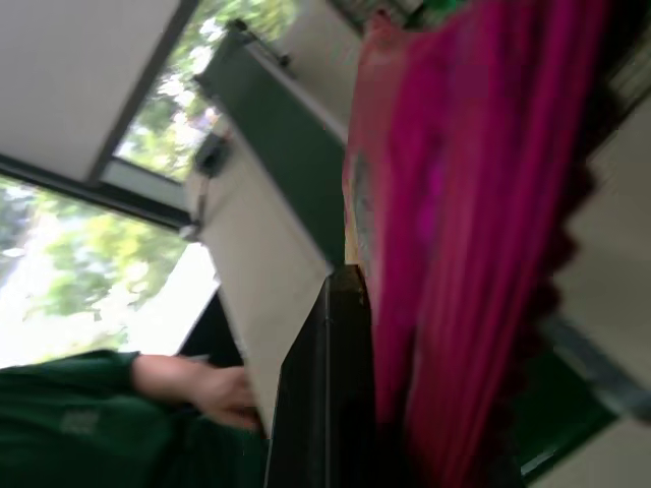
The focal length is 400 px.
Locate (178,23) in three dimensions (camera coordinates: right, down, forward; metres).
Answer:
(-0.264, -0.394, 0.710)

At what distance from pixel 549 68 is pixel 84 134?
89.4 centimetres

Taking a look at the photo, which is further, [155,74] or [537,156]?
[155,74]

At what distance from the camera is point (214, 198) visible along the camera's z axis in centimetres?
65.6

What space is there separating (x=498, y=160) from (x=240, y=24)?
632 mm

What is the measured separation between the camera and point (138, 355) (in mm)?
798

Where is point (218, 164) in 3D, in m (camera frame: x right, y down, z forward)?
(-0.179, -0.133, 0.665)

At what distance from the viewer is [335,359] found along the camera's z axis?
0.063m

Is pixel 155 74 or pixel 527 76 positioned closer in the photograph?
pixel 527 76

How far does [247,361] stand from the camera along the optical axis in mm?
503

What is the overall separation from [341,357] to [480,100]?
0.043 metres

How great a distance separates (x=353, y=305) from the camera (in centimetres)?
7.3

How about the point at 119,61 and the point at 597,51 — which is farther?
the point at 119,61

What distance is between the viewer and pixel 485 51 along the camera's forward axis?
5.4 centimetres

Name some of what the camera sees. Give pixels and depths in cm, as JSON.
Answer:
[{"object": "bag", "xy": [479, 233], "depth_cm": 5.4}]

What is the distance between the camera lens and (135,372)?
778 mm

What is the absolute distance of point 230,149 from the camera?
63.8cm

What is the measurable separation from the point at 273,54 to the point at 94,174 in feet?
1.639
